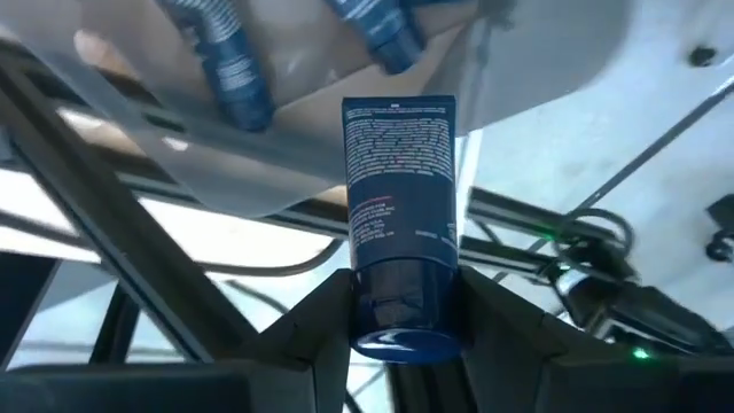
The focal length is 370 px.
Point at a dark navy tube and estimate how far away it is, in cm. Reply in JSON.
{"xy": [399, 196], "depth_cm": 10.1}
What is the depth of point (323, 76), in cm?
21.8
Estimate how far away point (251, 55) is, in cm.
17.6
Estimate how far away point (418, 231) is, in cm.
9.7
